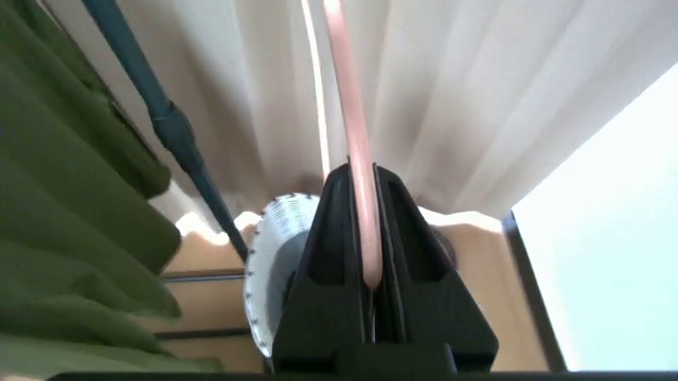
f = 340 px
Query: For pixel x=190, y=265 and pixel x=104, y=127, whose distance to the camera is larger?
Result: Pixel x=190, y=265, it's more distant.
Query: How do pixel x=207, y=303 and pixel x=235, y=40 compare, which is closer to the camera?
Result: Pixel x=235, y=40 sits closer.
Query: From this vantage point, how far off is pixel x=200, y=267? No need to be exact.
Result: Approximately 103 centimeters.
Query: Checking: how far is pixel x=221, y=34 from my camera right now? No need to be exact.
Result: Around 54 centimeters.
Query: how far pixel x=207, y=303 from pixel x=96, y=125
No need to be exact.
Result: roughly 65 centimeters
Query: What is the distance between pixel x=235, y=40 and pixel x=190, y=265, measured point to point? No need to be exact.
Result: Straight line: 72 centimeters.
